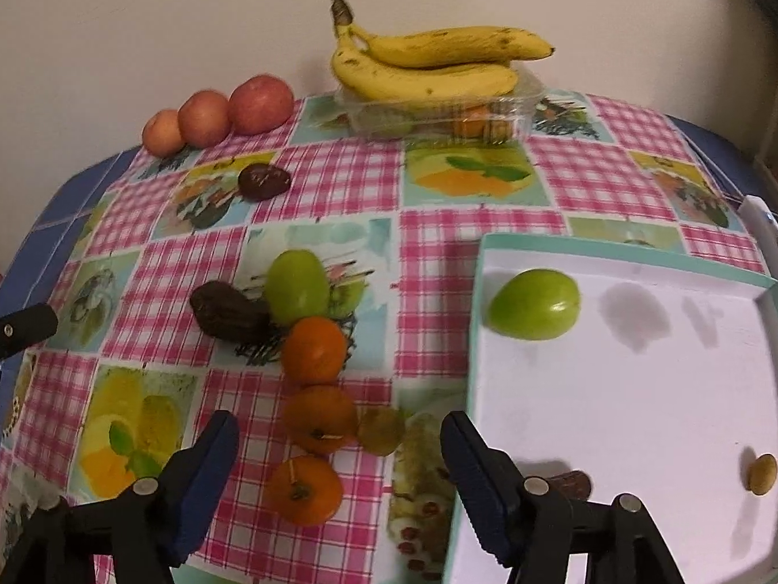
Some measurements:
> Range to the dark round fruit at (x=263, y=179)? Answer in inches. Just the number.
10.4
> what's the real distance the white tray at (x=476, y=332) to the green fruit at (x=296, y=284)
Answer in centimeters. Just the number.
10.1
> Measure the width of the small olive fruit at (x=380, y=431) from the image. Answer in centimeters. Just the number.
2.2
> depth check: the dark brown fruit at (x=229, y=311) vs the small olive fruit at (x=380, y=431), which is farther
dark brown fruit
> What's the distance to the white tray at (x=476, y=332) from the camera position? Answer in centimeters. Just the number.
16.5
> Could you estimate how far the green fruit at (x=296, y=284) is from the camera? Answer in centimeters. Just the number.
19.7
